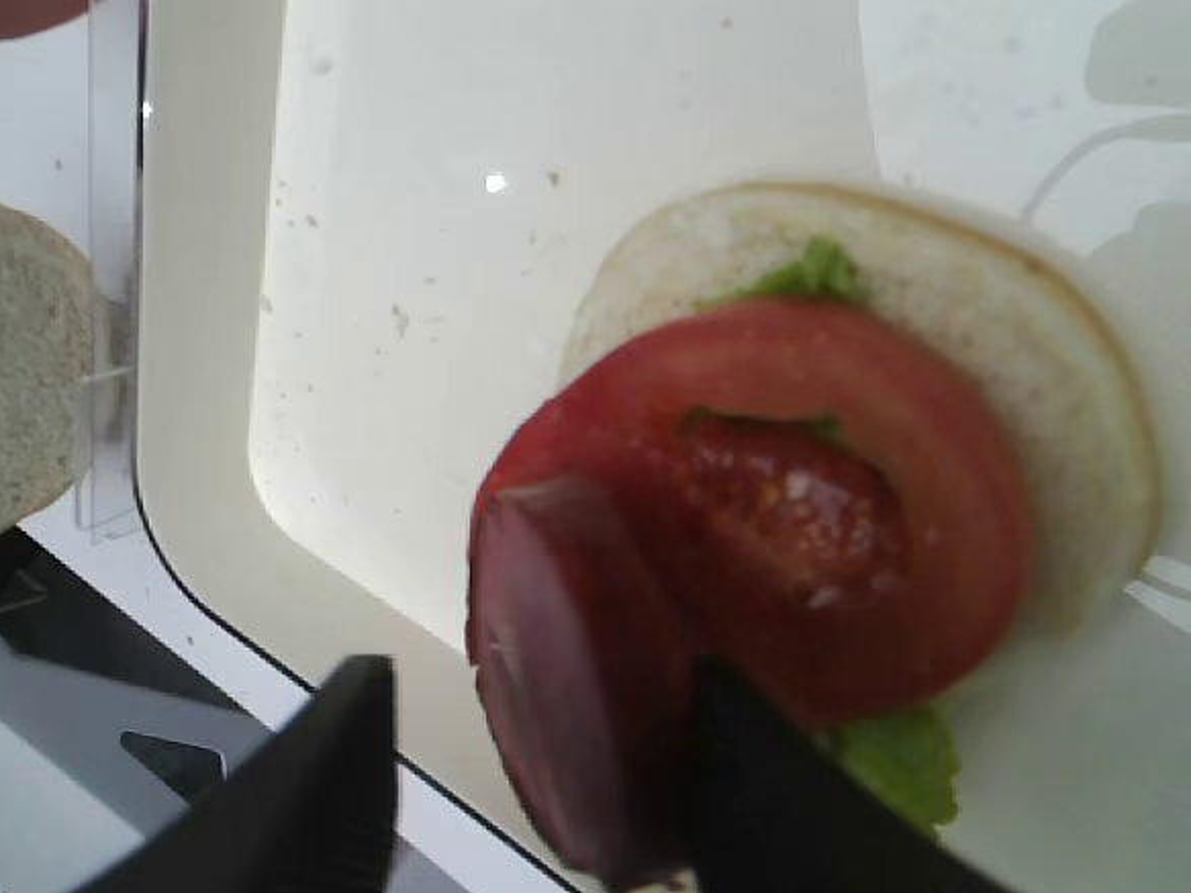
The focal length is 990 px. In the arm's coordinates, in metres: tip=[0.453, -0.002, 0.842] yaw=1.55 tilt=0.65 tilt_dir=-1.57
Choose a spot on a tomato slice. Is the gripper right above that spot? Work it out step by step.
Tomato slice: pixel (846, 530)
Spot straight below the gripper: (541, 735)
Offset right in the image ~ 0.022 m
Offset up in the image ~ 0.020 m
Image right, in the arm's axes = (cos(yaw), sin(yaw)) = (cos(1.55), sin(1.55)) = (0.021, 1.000)
Image up, in the arm's axes = (-sin(yaw), cos(yaw)) = (-1.000, 0.021)
Move = offset right * image right + offset up * image up = 0.022 * (0.021, 1.000) + 0.020 * (-1.000, 0.021) = (-0.020, 0.022) m
New position = tip + move = (0.453, -0.002) + (-0.020, 0.022) = (0.433, 0.020) m
Distance to move = sqrt((-0.020)**2 + 0.022**2) = 0.030 m
Lined up (within 0.02 m)? 0.030 >= 0.02, so no
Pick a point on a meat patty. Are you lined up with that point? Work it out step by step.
Meat patty: pixel (579, 675)
Spot straight below the gripper: (541, 735)
Offset right in the image ~ 0.007 m
Offset up in the image ~ 0.012 m
Image right, in the arm's axes = (cos(yaw), sin(yaw)) = (cos(1.55), sin(1.55)) = (0.021, 1.000)
Image up, in the arm's axes = (-sin(yaw), cos(yaw)) = (-1.000, 0.021)
Move = offset right * image right + offset up * image up = 0.007 * (0.021, 1.000) + 0.012 * (-1.000, 0.021) = (-0.012, 0.007) m
New position = tip + move = (0.453, -0.002) + (-0.012, 0.007) = (0.441, 0.005) m
Distance to move = sqrt((-0.012)**2 + 0.007**2) = 0.014 m
Lined up (within 0.02 m)? 0.014 < 0.02, so yes
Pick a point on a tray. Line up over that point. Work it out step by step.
Tray: pixel (211, 309)
Spot straight below the gripper: (541, 735)
Offset right in the image ~ -0.121 m
Offset up in the image ~ 0.024 m
Image right, in the arm's axes = (cos(yaw), sin(yaw)) = (cos(1.55), sin(1.55)) = (0.021, 1.000)
Image up, in the arm's axes = (-sin(yaw), cos(yaw)) = (-1.000, 0.021)
Move = offset right * image right + offset up * image up = -0.121 * (0.021, 1.000) + 0.024 * (-1.000, 0.021) = (-0.027, -0.120) m
New position = tip + move = (0.453, -0.002) + (-0.027, -0.120) = (0.426, -0.122) m
Distance to move = sqrt((-0.027)**2 + (-0.120)**2) = 0.123 m
Lined up already (within 0.02 m)? 0.123 >= 0.02, so no
